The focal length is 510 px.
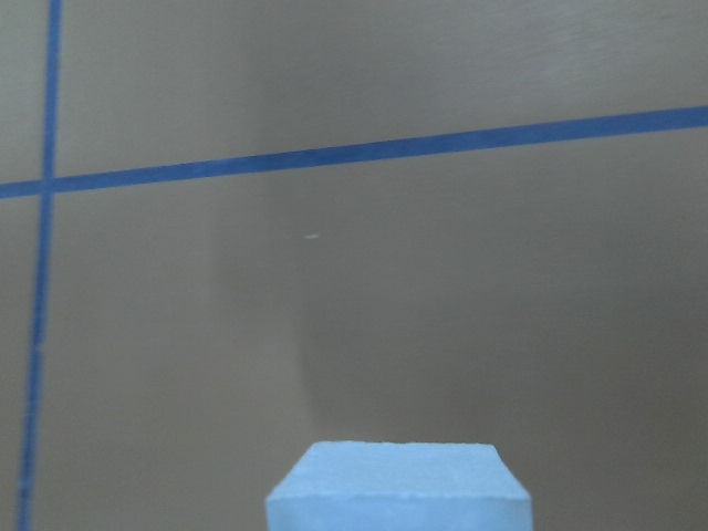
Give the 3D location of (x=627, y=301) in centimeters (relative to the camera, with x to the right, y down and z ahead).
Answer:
(13.2, 1.8, 24.7)

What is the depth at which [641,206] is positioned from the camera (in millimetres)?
249

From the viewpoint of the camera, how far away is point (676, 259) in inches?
9.58

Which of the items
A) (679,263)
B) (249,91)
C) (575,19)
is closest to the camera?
(679,263)

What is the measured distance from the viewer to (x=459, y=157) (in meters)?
0.273

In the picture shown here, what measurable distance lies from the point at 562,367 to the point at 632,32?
172 millimetres

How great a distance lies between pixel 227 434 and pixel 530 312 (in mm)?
178

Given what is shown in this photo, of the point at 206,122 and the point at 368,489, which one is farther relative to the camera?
the point at 206,122

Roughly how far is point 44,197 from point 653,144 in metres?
0.358

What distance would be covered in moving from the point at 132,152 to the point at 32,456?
0.199 m

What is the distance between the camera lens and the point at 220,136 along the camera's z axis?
30.6 centimetres

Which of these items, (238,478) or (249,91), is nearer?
(238,478)

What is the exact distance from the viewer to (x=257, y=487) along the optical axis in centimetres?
28.1

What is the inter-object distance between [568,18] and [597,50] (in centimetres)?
2.4

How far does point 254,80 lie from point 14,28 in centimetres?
19.0

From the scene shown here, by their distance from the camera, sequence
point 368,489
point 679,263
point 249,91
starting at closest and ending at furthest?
point 368,489 < point 679,263 < point 249,91

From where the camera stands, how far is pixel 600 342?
0.248m

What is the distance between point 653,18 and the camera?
0.255 meters

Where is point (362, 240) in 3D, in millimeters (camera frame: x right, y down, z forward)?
(4, -13, 281)

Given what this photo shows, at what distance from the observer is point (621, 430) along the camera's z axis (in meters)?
0.242

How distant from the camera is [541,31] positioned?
0.879ft

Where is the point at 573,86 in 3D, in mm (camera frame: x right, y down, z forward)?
(112, -91, 261)

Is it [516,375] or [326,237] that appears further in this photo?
[326,237]
